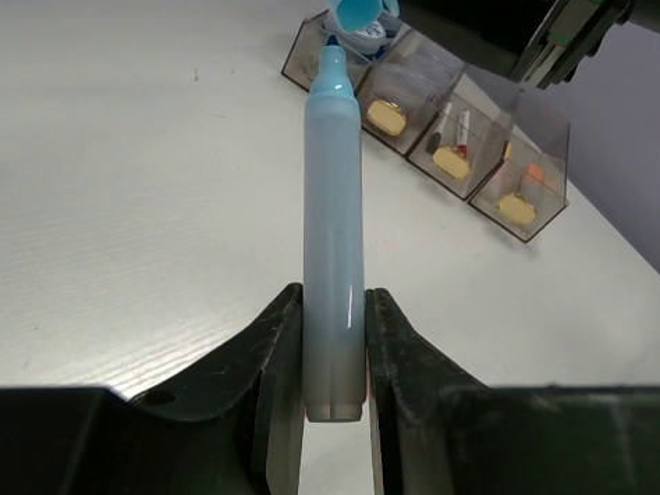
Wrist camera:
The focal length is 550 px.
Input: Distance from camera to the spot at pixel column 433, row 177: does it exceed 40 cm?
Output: Yes
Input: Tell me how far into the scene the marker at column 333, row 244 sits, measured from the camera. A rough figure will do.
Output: Approx. 12 cm
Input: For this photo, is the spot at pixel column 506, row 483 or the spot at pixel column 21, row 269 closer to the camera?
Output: The spot at pixel column 506, row 483
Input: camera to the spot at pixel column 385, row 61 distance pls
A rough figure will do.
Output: Approx. 57 cm
